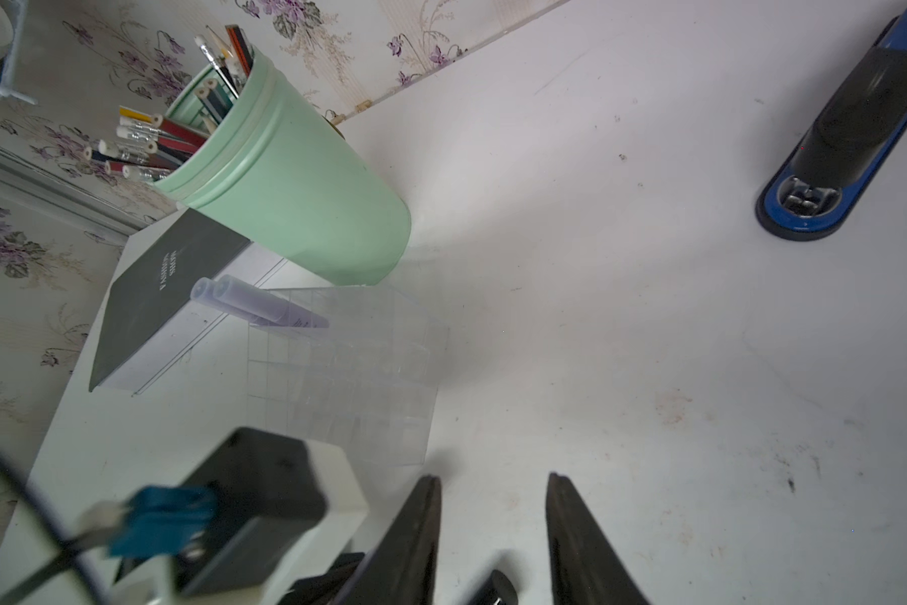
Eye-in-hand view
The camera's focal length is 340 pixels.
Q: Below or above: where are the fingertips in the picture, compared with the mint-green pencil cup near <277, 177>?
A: The fingertips appear below the mint-green pencil cup near <277, 177> in the picture.
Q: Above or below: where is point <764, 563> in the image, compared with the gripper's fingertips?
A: Point <764, 563> appears below the gripper's fingertips in the image.
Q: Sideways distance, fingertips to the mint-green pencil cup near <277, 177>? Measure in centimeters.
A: Measured sideways from the fingers, the position of the mint-green pencil cup near <277, 177> is 13.7 cm left.
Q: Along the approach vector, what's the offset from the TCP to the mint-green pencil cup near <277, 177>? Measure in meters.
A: The approach-axis offset between the TCP and the mint-green pencil cup near <277, 177> is 0.164 m.
